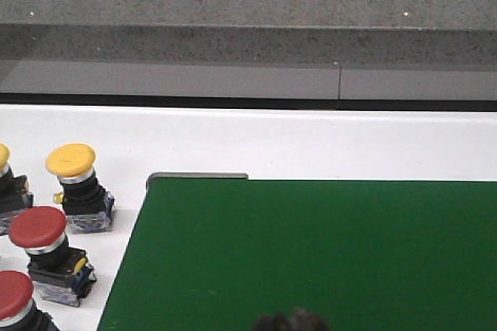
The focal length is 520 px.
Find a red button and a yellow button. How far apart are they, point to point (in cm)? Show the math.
Red button: pixel (3, 293), depth: about 32.0 cm
Yellow button: pixel (69, 161), depth: about 41.2 cm
Offset across the image: about 9.3 cm
Depth offset = 41.2 - 32.0 = 9.2 cm
Straight-line distance = sqrt(offset across the image^2 + depth offset^2) = sqrt(9.3^2 + 9.2^2) = 13.1 cm
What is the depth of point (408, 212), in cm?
37.4
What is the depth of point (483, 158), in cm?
52.2
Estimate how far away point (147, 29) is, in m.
0.528
